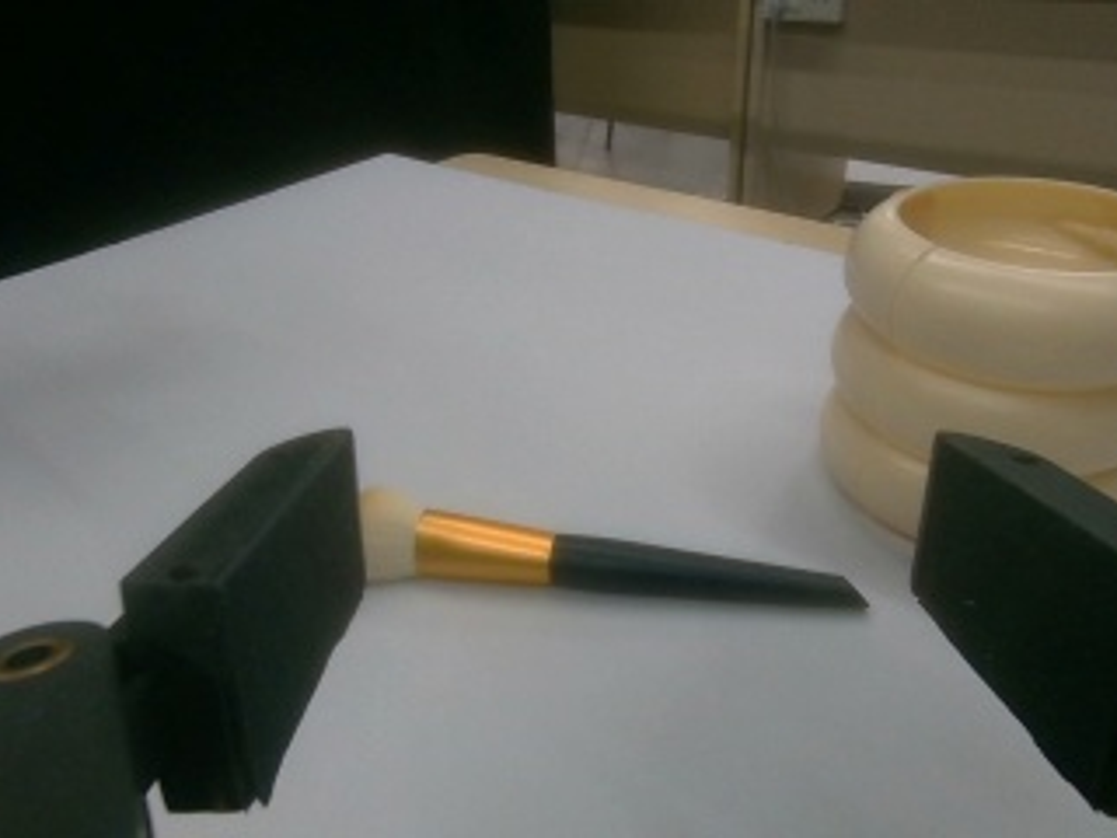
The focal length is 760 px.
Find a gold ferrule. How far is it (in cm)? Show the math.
Location: (469, 549)
Opposite edges: (415, 542), (551, 555)
Span in the image = sqrt((551 - 415)^2 + (555 - 542)^2) = 137 px
Actual span ≈ 4.5 cm
Depth = focal length * actual span / span in the image = 760 * 4.5 / 137 = 25.0 cm
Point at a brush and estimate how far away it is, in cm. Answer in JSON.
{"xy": [424, 542], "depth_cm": 25.0}
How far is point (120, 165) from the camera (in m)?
0.846
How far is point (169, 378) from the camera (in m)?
0.379
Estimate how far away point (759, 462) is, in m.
0.300
